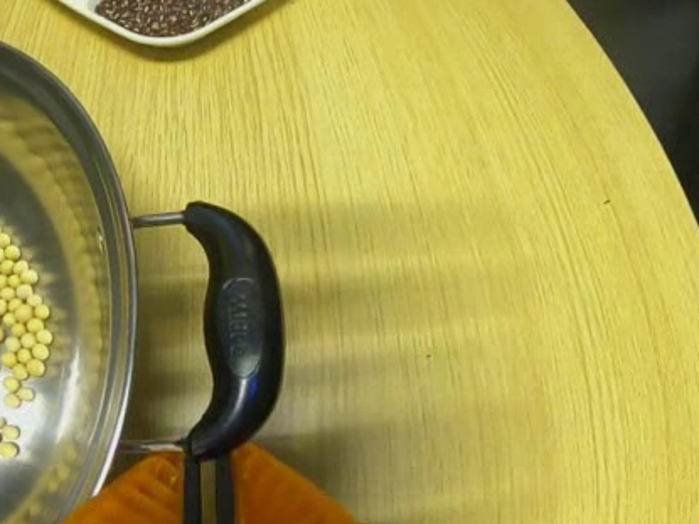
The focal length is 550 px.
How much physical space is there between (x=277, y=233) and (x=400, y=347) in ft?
0.243

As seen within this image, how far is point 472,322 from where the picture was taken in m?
0.222

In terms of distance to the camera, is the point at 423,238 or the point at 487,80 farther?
the point at 487,80

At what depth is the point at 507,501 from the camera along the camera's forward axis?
191mm

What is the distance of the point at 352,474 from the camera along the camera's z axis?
0.187 meters

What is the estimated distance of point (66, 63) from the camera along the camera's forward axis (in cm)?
25.0

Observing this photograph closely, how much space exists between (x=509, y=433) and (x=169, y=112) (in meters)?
0.227

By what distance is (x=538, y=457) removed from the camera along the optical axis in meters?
0.201

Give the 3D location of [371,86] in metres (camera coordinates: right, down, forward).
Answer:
(0.015, -0.102, 0.271)

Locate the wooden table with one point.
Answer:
(497,278)

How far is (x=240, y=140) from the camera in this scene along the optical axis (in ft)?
0.795

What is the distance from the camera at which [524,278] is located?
0.236 m

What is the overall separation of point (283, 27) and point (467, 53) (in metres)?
0.110

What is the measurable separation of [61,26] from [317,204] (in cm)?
20.6

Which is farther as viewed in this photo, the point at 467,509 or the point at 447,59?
the point at 447,59

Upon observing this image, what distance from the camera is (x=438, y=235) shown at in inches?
9.36

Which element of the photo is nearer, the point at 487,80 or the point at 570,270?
the point at 570,270

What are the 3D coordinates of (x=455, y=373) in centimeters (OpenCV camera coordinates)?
(4.4, 5.0, 21.1)
